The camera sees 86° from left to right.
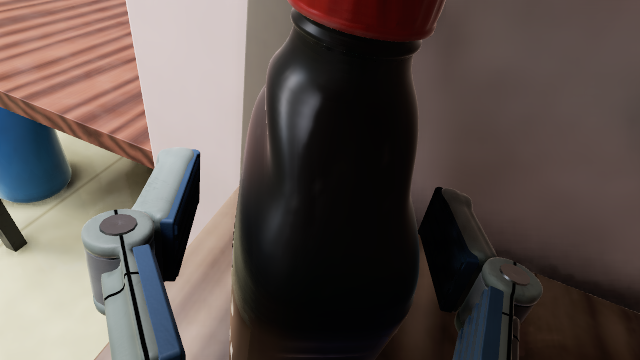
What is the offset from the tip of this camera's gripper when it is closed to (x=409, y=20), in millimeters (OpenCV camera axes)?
(21, -44, -50)

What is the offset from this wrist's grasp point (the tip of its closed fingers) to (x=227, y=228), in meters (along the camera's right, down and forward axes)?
(-0.076, 0.031, 0.161)

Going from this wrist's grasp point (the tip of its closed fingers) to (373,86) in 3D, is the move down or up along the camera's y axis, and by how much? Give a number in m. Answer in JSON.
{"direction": "up", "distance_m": 0.033}

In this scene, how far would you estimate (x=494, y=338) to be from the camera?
0.07 meters

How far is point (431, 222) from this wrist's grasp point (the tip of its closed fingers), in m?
0.04

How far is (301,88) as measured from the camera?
0.09 metres

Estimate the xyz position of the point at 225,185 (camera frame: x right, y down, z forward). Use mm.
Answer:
(-114, 7, 420)

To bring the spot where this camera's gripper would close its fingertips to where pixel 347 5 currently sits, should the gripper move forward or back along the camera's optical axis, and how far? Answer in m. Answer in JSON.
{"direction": "back", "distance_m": 0.053}

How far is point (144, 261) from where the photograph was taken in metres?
0.07

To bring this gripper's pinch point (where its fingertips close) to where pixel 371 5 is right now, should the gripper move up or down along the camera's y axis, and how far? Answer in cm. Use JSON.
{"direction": "up", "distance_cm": 4.6}

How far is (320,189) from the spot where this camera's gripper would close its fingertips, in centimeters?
4.3

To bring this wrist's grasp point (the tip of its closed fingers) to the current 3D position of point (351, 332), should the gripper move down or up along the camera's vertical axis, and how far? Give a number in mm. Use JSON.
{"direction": "down", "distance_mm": 31}

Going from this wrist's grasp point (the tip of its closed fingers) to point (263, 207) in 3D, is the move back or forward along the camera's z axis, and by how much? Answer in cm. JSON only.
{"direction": "back", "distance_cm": 3.7}

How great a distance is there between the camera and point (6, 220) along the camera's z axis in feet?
3.38

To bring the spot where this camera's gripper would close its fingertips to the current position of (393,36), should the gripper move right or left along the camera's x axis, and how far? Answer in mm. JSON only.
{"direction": "right", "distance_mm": 17}

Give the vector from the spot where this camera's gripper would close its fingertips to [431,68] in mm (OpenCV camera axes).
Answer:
(84, -92, 133)

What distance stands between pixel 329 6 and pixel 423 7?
0.068 ft

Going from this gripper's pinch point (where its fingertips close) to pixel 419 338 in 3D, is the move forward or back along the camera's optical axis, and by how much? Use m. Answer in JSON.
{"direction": "forward", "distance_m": 0.122}
